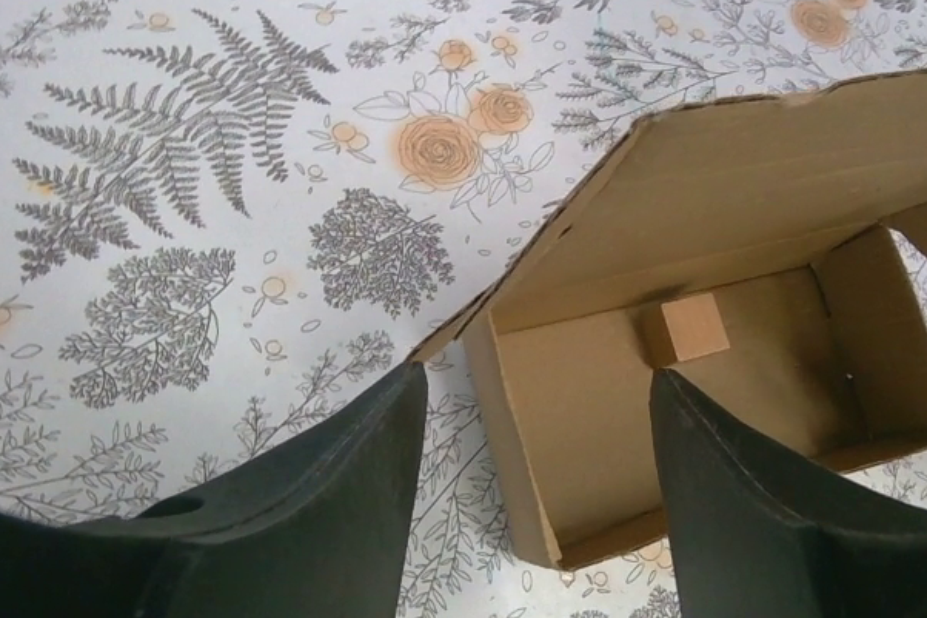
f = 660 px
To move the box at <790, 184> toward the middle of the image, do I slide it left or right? left
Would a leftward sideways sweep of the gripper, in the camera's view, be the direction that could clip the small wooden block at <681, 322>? no
